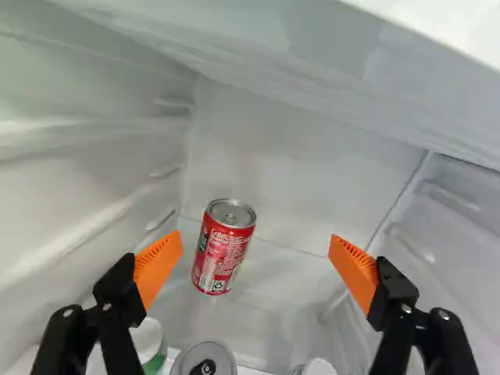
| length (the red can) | 11 centimetres |
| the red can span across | 5 centimetres |
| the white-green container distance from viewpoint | 19 centimetres |
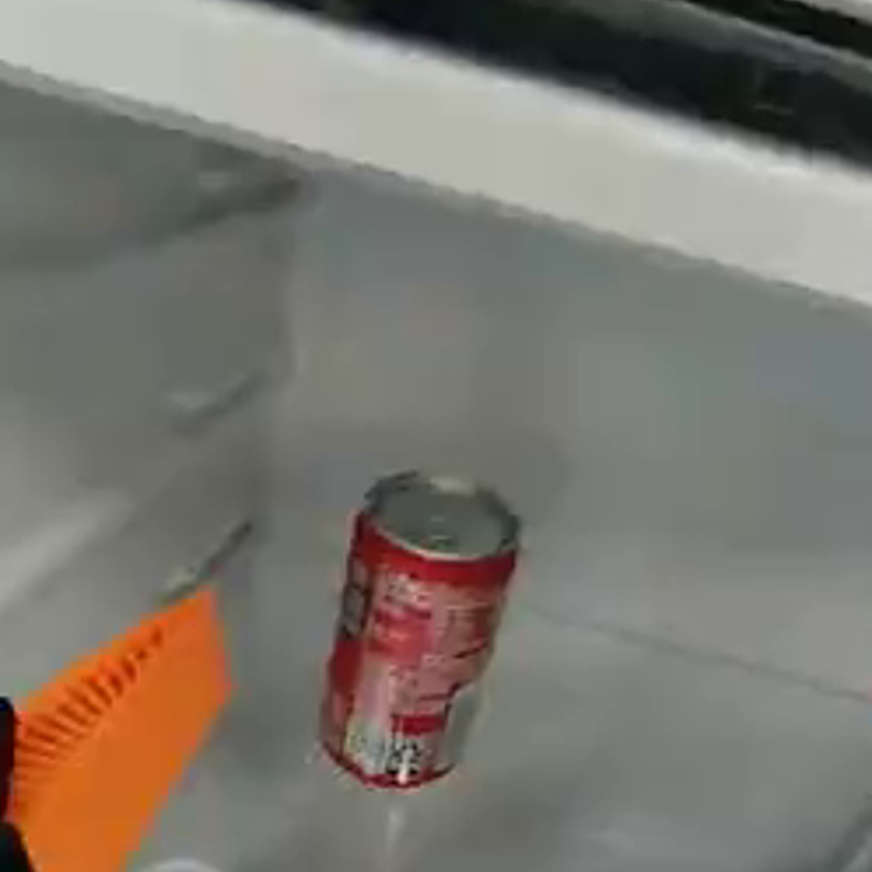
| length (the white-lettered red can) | 11 centimetres |
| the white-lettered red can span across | 5 centimetres |
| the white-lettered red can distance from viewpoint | 28 centimetres |
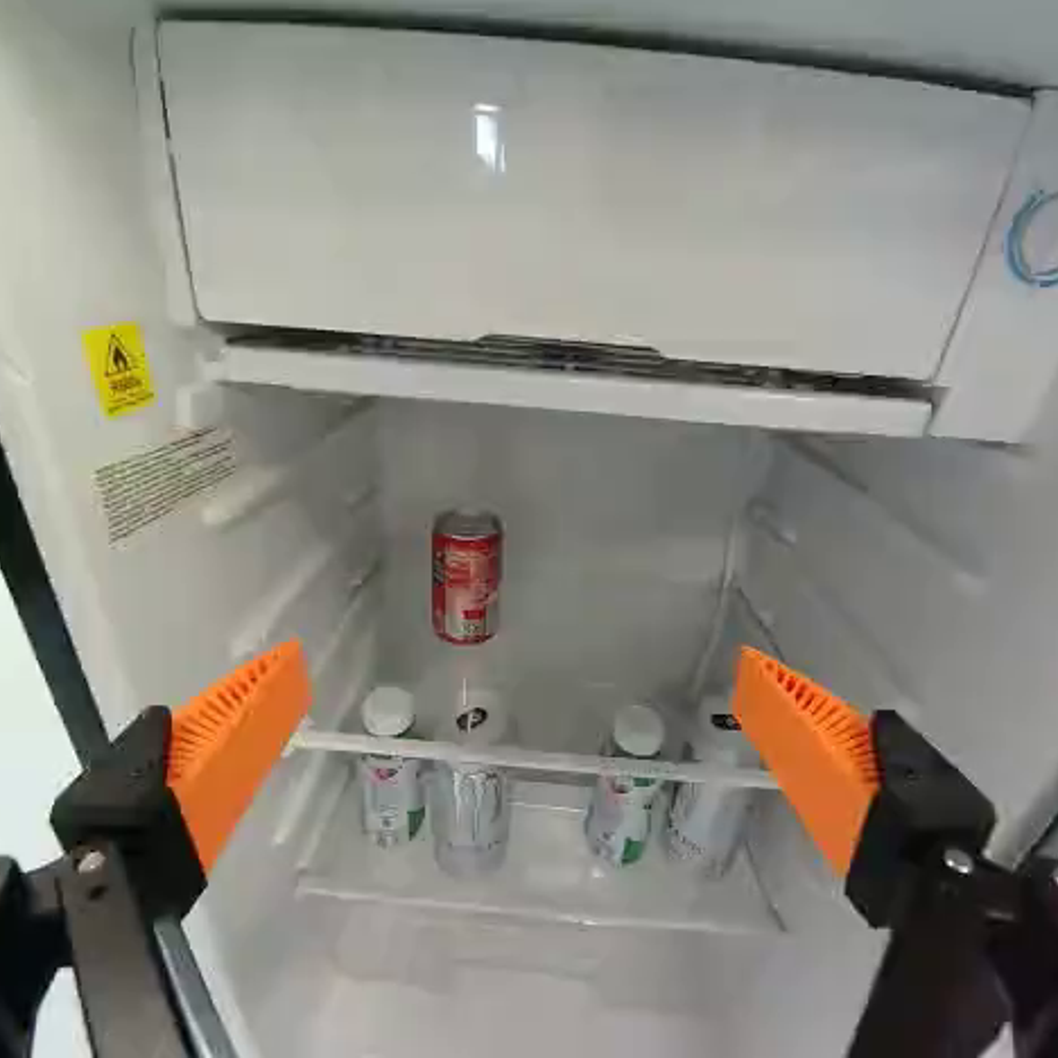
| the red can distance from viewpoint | 43 centimetres |
